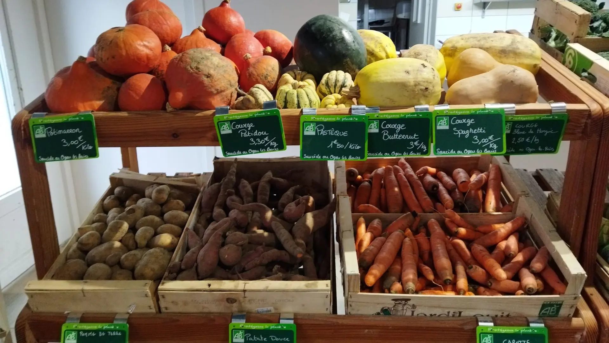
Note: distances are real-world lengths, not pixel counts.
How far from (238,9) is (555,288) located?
2014 millimetres

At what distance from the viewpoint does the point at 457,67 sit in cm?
116

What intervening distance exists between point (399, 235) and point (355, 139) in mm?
419

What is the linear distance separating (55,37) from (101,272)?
1.88 metres

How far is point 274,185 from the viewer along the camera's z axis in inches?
59.6

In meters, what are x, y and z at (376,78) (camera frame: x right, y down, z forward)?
(0.17, -0.22, 1.02)

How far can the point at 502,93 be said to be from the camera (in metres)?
1.01

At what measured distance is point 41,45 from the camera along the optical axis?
243 centimetres

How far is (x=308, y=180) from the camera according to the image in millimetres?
1607

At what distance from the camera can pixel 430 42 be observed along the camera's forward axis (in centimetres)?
415

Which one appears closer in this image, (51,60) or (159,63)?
(159,63)

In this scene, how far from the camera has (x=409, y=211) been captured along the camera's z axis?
1479 millimetres

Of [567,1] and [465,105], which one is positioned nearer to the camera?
[465,105]

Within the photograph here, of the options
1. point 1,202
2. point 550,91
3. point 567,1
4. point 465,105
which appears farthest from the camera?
point 1,202

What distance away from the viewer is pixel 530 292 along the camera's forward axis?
107 cm

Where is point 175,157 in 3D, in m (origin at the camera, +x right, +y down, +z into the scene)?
(-0.83, -0.09, 2.80)

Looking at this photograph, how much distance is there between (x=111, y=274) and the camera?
1.17 meters

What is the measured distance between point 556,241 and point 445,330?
0.37 meters

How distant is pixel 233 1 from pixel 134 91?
157 cm

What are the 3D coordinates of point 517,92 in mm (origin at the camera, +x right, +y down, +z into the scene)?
(491, -182, 1005)

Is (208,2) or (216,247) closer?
(216,247)

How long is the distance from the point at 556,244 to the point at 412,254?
35cm

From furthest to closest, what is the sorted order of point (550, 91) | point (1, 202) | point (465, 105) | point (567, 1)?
point (1, 202) > point (567, 1) > point (550, 91) > point (465, 105)
